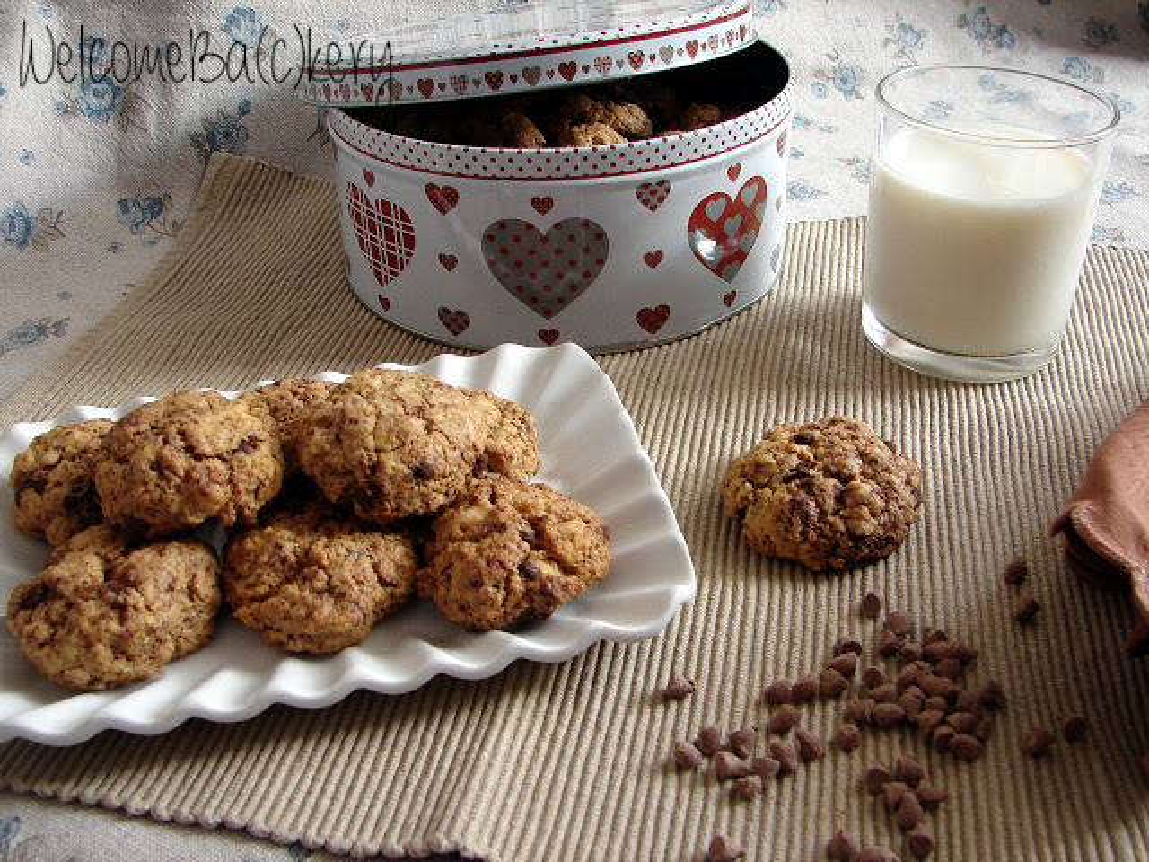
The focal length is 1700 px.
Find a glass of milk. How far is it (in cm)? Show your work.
Location: (981, 218)
Edge pixels: (945, 376), (1009, 70)
Apparent size = √((1009 - 945)² + (376 - 70)²) = 313 px
True size ≈ 9.8 cm
Distance = focal length · true size / apparent size = 1700 · 9.8 / 313 = 53.2 cm
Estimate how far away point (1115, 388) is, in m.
0.551
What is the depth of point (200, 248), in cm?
67.4
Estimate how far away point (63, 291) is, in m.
0.654
